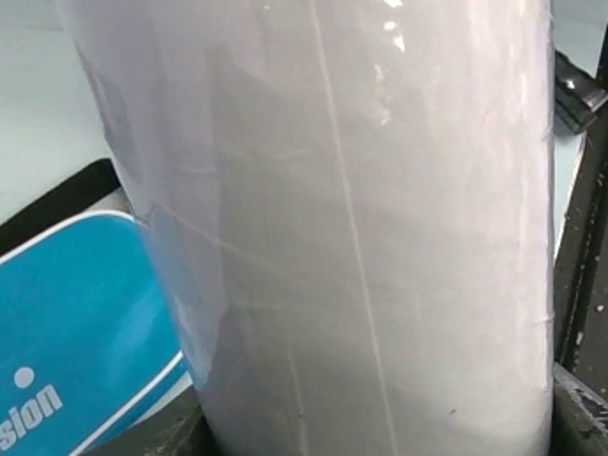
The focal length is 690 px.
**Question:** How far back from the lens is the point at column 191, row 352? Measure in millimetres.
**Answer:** approx. 103 mm

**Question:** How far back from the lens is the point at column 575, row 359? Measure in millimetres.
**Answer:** approx. 351 mm

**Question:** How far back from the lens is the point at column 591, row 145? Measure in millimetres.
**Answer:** approx. 396 mm

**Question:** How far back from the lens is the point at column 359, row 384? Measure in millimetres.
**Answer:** approx. 89 mm

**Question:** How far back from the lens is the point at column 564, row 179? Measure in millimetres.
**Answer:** approx. 390 mm

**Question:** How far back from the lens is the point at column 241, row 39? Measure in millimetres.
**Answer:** approx. 74 mm

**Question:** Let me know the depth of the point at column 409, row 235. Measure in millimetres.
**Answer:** approx. 82 mm

